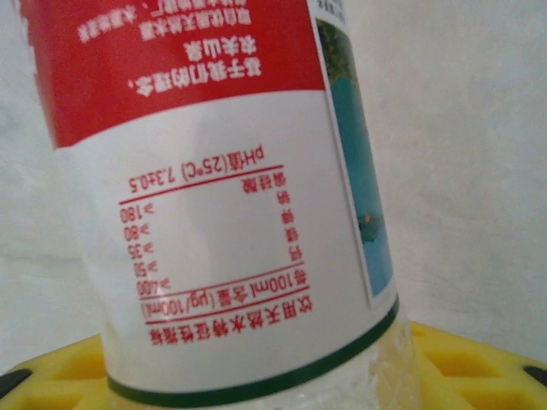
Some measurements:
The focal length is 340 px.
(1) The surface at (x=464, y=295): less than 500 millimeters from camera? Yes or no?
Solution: yes
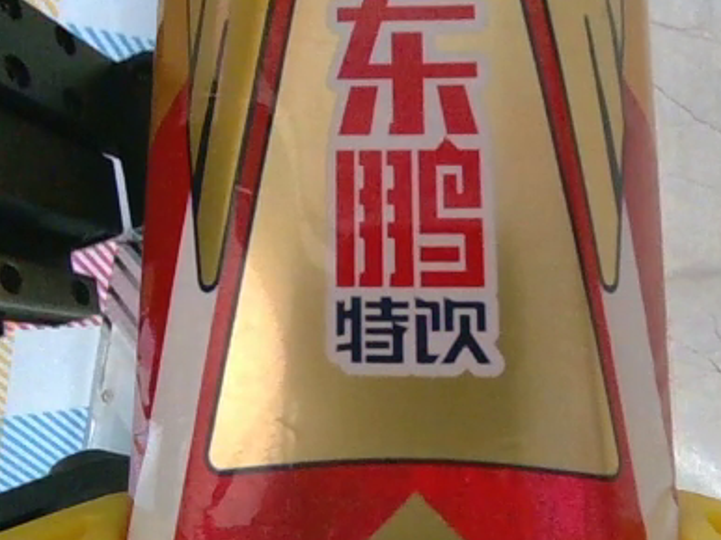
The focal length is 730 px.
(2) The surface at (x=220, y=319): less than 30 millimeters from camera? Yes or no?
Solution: no
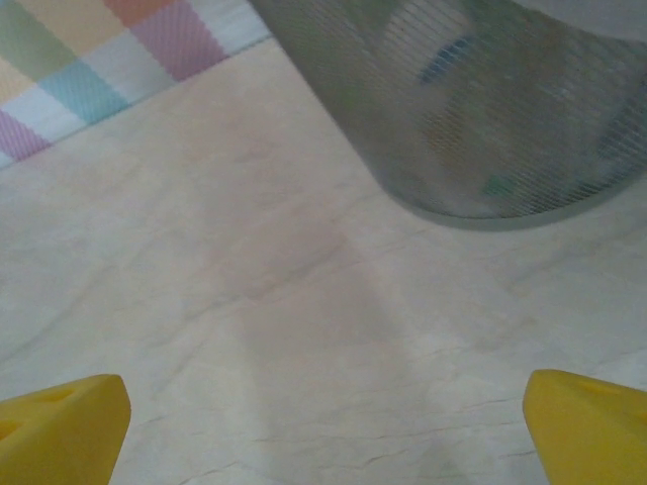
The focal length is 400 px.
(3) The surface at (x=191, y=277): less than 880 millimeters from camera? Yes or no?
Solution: yes
